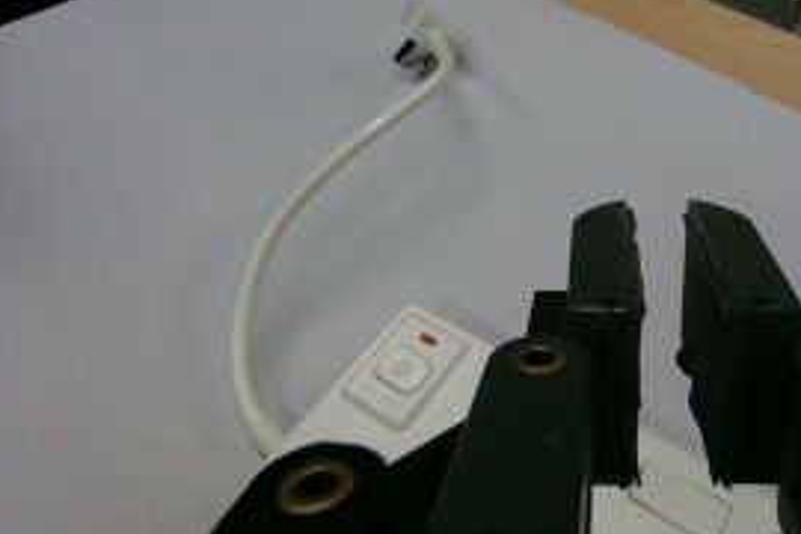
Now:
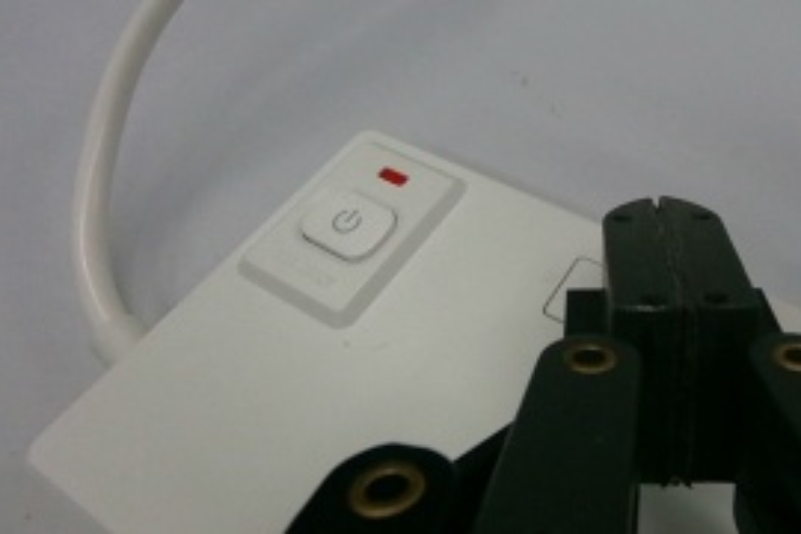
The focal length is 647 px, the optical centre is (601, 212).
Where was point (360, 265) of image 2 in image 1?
[411, 396]
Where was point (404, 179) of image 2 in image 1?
[434, 341]
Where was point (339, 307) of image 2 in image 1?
[400, 420]
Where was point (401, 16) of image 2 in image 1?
[428, 197]
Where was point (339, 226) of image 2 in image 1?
[398, 371]
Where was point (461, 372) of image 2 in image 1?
hidden
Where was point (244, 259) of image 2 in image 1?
[343, 389]
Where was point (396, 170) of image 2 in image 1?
[429, 335]
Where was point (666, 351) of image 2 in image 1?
on the gripper
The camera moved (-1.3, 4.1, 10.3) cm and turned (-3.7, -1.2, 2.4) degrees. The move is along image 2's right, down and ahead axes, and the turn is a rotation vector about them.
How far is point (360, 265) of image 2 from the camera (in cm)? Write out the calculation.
Match in image 1: (411, 396)
Lens distortion: small
Without the rotation = (411, 396) rotated by (3.7, 1.2, -2.4) degrees = (435, 358)
Parallax in y = 358 - 265 = 93 px
Pixels from centre = 358 - 212 = 146 px
Depth = (focal length * move down - pixels from centre * move ahead) / parallax = (647 * 4.1 - 146 * 10.3) / 93 = (2652.7 - 1503.8) / 93 = 1148.9 / 93 = 12.4 cm
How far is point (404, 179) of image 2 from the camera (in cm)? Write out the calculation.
Match in image 1: (434, 341)
Lens distortion: small
Without the rotation = (434, 341) rotated by (3.7, 1.2, -2.4) degrees = (455, 304)
Parallax in y = 304 - 179 = 125 px
Pixels from centre = 304 - 212 = 92 px
Depth = (focal length * move down - pixels from centre * move ahead) / parallax = (647 * 4.1 - 92 * 10.3) / 125 = (2652.7 - 947.6) / 125 = 1705.1 / 125 = 13.6 cm
